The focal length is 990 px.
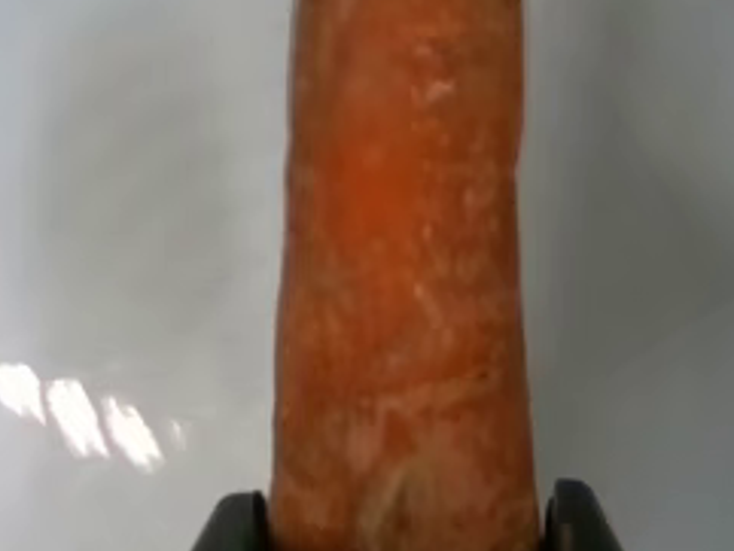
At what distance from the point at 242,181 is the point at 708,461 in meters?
0.064

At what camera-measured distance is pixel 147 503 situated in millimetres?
123

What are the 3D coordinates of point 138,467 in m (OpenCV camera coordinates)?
(-0.027, 0.023, 0.122)

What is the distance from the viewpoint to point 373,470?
7.8 centimetres

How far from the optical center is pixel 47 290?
12.1cm

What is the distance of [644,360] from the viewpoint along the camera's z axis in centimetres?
11.6

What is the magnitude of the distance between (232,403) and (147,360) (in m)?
0.011

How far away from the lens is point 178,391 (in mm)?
121

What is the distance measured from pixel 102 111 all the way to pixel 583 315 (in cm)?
6.2

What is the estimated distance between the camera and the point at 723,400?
11.6 cm

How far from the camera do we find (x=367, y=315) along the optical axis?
0.257 feet

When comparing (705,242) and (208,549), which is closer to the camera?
(208,549)

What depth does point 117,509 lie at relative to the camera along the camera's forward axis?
123 millimetres

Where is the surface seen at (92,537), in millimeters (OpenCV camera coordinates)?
(-33, 31, 124)

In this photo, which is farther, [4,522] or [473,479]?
[4,522]

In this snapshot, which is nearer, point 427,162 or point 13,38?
point 427,162

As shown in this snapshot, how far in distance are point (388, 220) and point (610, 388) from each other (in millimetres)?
50

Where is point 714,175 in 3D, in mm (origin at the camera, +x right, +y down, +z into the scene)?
(40, -12, 113)

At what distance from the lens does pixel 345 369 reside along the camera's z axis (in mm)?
79

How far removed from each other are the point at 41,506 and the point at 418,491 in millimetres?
65

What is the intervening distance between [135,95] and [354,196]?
49 millimetres
